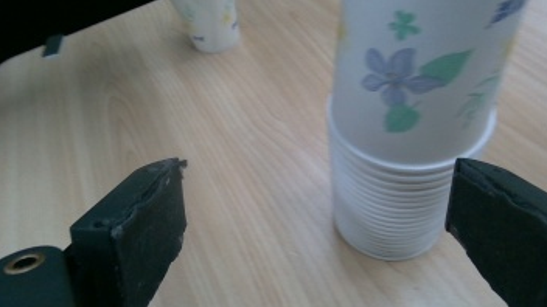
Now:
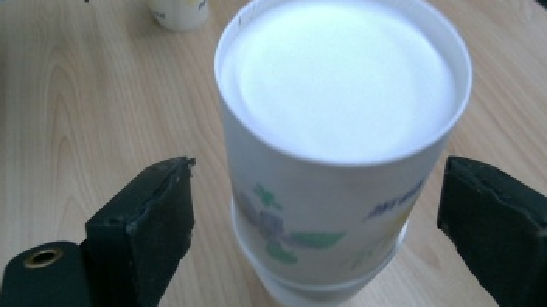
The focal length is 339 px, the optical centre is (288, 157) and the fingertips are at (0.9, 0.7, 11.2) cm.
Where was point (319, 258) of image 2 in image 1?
[440, 105]
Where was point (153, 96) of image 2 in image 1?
[204, 105]
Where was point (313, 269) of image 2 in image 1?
[431, 130]
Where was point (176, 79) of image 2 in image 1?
[222, 88]
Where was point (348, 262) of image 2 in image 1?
[464, 113]
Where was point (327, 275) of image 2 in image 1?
[441, 141]
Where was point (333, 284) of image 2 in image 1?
[444, 159]
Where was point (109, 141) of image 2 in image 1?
[172, 147]
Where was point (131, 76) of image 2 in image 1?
[180, 93]
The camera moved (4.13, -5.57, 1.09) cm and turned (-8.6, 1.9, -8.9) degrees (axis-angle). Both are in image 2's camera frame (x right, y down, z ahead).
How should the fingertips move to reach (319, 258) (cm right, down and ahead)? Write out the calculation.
In image 1: (440, 105)
Lens distortion: small
Corrected for the turn = (440, 105) rotated by (8.6, -1.9, 8.9) degrees = (441, 77)
Shift in y = 77 − 258 = -181 px
Pixels from centre = 77 − 157 = -80 px
Depth = (focal length × move down − pixels from centre × move ahead) ÷ shift = (339 × (-5.57) − (-80) × 1.09) ÷ (-181) = (-1888.23 − (-87.2)) ÷ (-181) = -1801.03 ÷ (-181) = 10.0 cm
Right of the camera = (x − centre x) × depth ÷ focal length = (319 − 288) × 10.0 ÷ 339 = 0.9 cm
Down from the camera = (y − centre y) × depth ÷ focal length = (258 − 157) × 10.0 ÷ 339 = 3.0 cm
Offset = (right, down, depth) − fingertips = (0.9, 3.0, 10.0) − (0.9, 0.7, 11.2) = (0.0, 2.3, -1.2) cm
Between the fingers? maybe
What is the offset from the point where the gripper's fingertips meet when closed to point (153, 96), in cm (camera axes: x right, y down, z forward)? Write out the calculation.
In image 1: (204, 105)
Lens distortion: small
Corrected for the turn = (204, 105) rotated by (8.6, -1.9, 8.9) degrees = (202, 37)
Shift in y = 37 − 96 = -59 px
Pixels from centre = 37 − 157 = -120 px
Depth = (focal length × move down − pixels from centre × move ahead) ÷ shift = (339 × (-5.57) − (-120) × 1.09) ÷ (-59) = (-1888.23 − (-130.8)) ÷ (-59) = -1757.43 ÷ (-59) = 29.8 cm
Right of the camera = (x − centre x) × depth ÷ focal length = (153 − 288) × 29.8 ÷ 339 = -11.9 cm
Down from the camera = (y − centre y) × depth ÷ focal length = (96 − 157) × 29.8 ÷ 339 = -5.4 cm
Offset = (right, down, depth) − fingertips = (-11.9, -5.4, 29.8) − (0.9, 0.7, 11.2) = (-12.8, -6.1, 18.6) cm
Between the fingers? no
